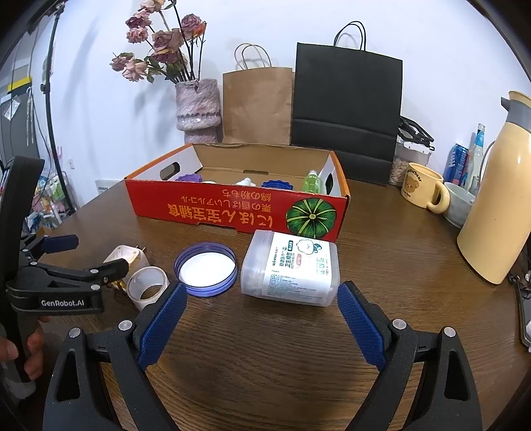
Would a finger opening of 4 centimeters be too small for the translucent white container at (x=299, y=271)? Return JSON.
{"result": true}
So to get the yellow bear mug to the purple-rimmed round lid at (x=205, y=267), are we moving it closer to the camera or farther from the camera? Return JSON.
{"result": "closer"}
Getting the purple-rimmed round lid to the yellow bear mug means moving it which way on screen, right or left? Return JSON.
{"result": "right"}
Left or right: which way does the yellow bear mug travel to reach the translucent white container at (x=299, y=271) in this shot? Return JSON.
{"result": "left"}
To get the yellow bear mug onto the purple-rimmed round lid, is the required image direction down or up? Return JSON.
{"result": "down"}
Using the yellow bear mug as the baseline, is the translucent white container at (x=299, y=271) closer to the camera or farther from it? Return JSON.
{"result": "closer"}
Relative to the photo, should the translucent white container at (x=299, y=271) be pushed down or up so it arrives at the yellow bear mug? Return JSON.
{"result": "up"}
